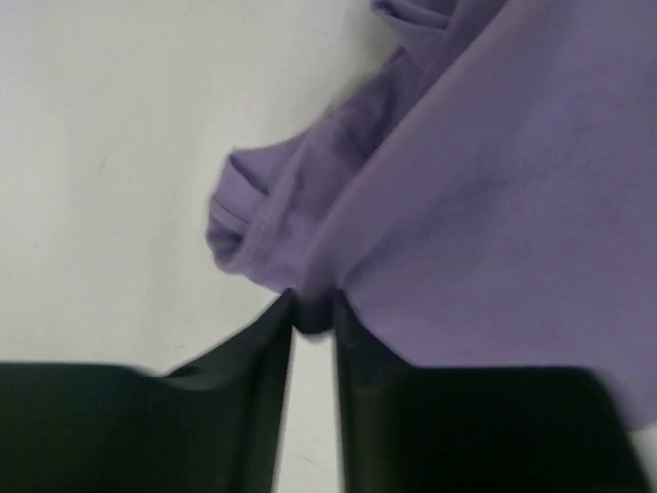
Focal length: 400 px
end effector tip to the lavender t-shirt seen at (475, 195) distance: 7.8 cm.
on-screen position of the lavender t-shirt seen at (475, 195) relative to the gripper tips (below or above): Above.
